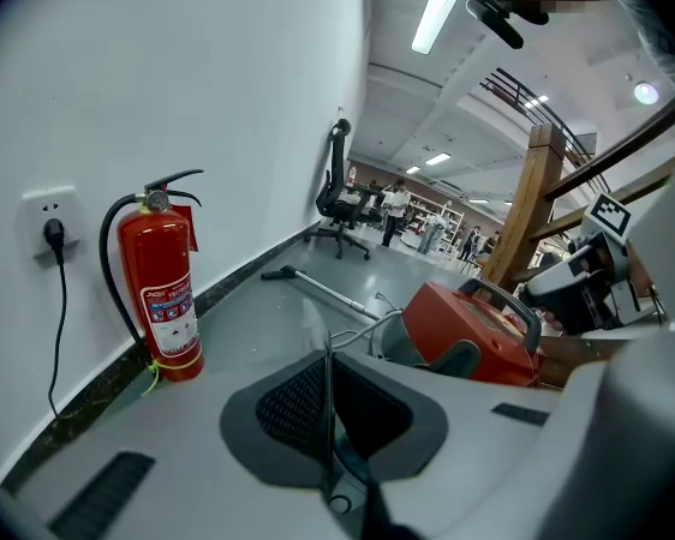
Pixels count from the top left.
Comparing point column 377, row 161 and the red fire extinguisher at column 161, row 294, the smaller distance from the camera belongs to the red fire extinguisher at column 161, row 294.
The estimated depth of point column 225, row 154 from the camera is 40.8 cm.
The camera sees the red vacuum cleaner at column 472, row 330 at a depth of 14.7 cm.
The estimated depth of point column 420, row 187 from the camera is 500.1 cm.
